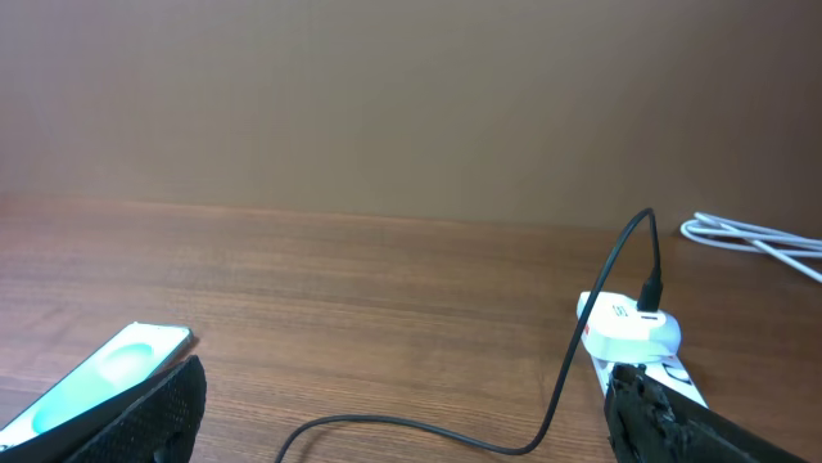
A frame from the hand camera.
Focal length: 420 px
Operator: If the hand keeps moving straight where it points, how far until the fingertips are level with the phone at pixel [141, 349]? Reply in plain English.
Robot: Measured along the approach axis, the fingertips are short of the phone at pixel [141, 349] by 21.3 centimeters.
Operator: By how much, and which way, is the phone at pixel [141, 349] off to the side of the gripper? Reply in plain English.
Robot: To line the gripper up with the phone at pixel [141, 349], it needs to move 23.4 centimeters left.
